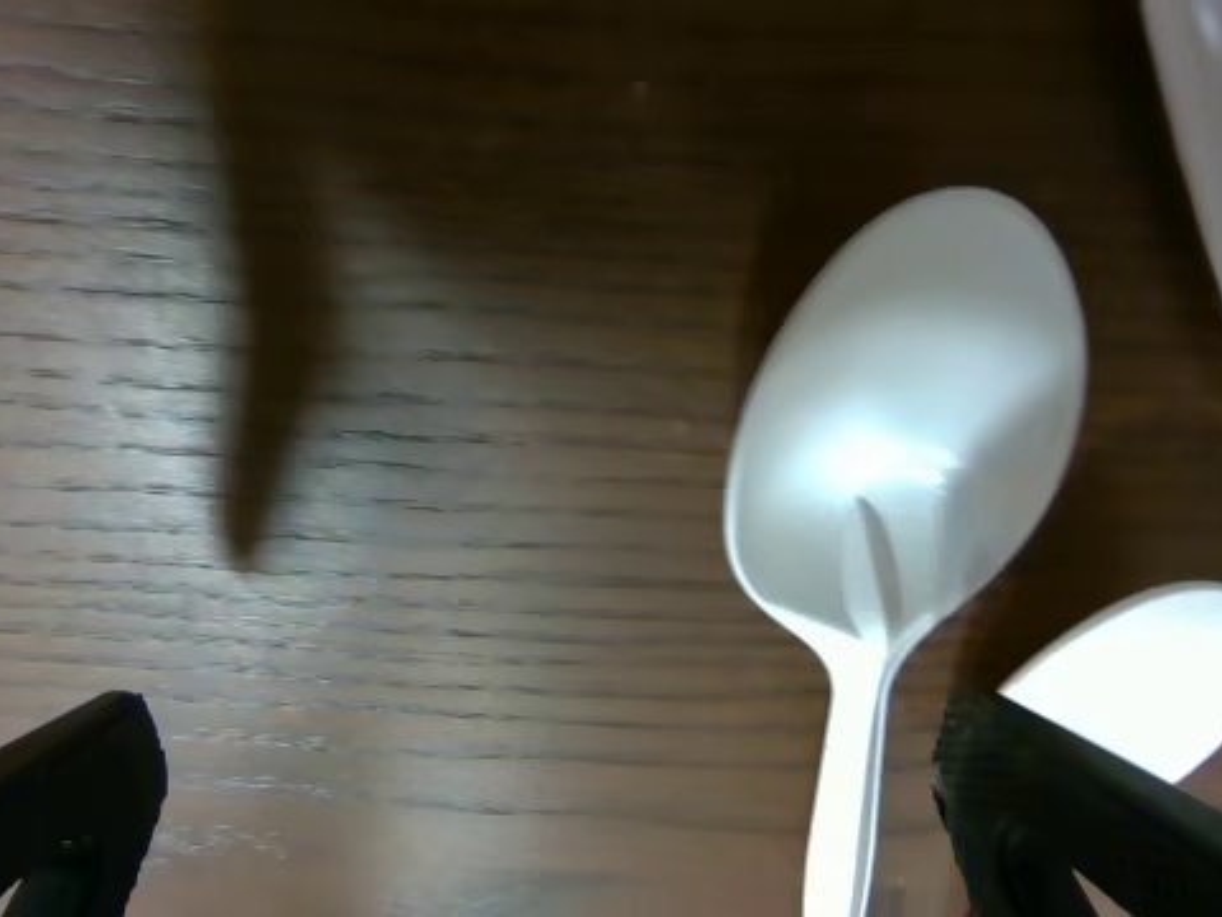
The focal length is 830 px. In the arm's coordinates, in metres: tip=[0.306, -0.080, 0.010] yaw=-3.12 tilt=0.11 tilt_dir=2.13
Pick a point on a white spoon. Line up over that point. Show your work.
White spoon: at (915, 396)
Spot straight below the gripper: (522, 614)
Gap right in the image: about 0.042 m
Gap up in the image: about 0.038 m
Image right, in the arm's axes = (cos(yaw), sin(yaw)) = (cos(-3.12), sin(-3.12)) = (-1.000, -0.022)
Image up, in the arm's axes = (-sin(yaw), cos(yaw)) = (0.022, -1.000)
Move = gap right * image right + gap up * image up = 0.042 * (-1.000, -0.022) + 0.038 * (0.022, -1.000) = (-0.041, -0.039) m
New position = tip + move = (0.306, -0.080) + (-0.041, -0.039) = (0.265, -0.119) m
Distance to move = sqrt((-0.041)^2 + (-0.039)^2) = 0.057 m
Already lined up (within 0.02 m)? 0.057 >= 0.02, so no
